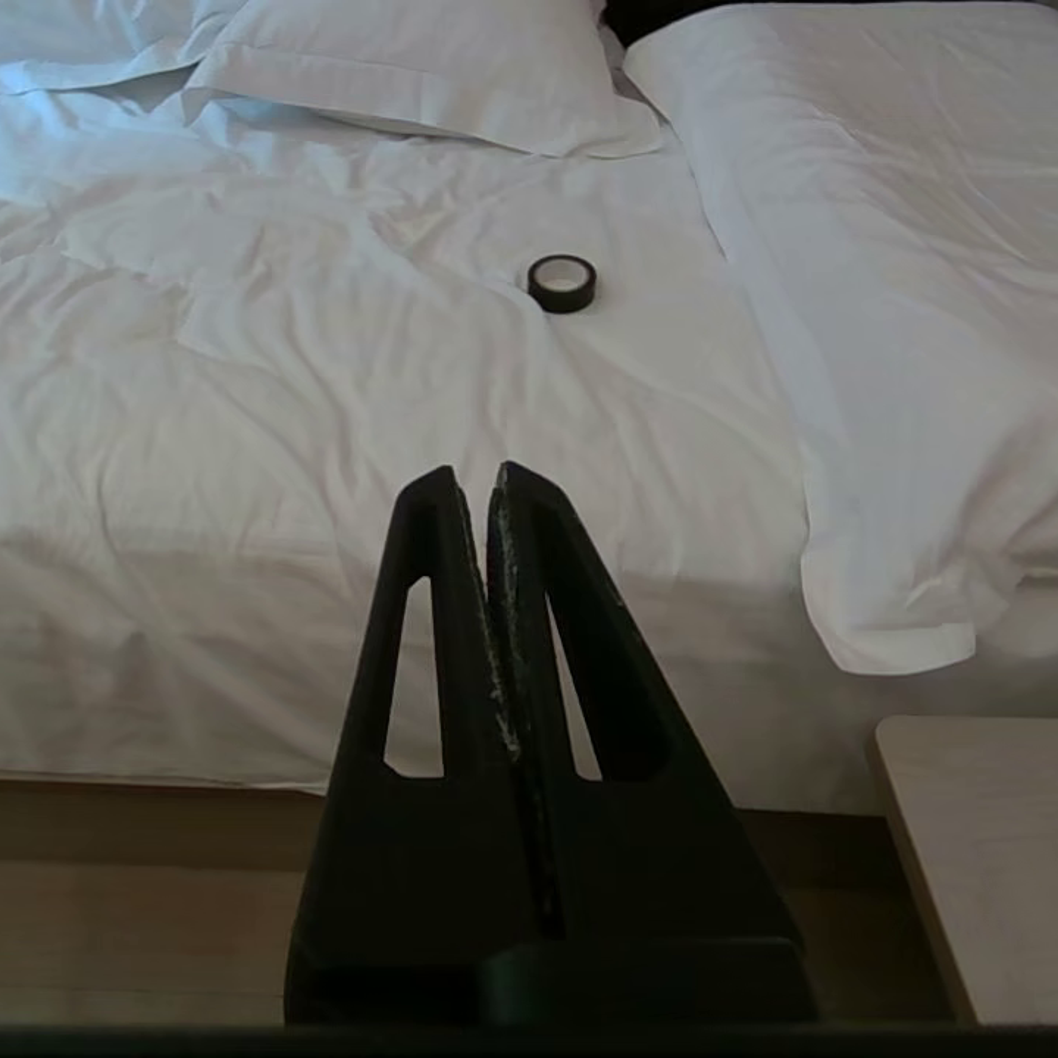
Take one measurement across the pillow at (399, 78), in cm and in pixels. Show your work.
True size ≈ 43.7 cm
Edges: (193, 78), (610, 78)
Size in pixels = 610 - 193 = 417 px
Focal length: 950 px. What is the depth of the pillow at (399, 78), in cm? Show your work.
Distance = focal length × true size / size in pixels = 950 × 43.7 / 417 = 99.6 cm
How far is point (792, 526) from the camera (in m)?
0.599
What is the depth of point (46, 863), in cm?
103.3
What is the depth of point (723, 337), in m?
0.726
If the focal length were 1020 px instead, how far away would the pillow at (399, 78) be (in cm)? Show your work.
Distance = focal length × true size / size in pixels = 1020 × 43.7 / 417 = 106.9 cm
